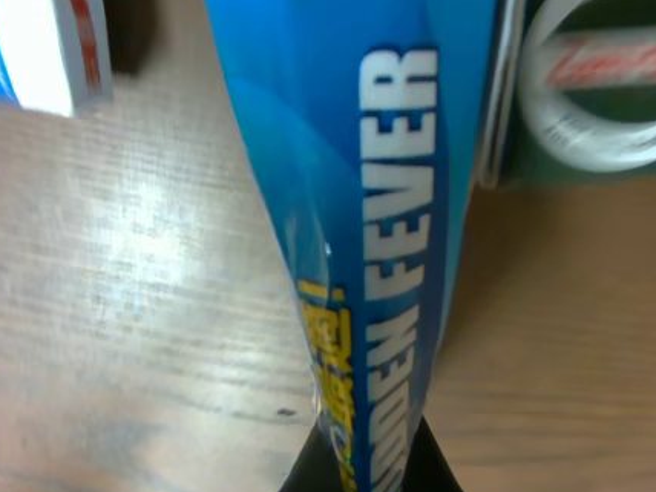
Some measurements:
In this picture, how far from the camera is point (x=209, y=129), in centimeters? The depth is 16.1 centimeters.
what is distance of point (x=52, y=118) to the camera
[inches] 6.5 inches from the camera.
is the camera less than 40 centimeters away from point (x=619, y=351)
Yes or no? Yes
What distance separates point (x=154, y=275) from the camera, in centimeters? Estimated at 18.6 centimeters.
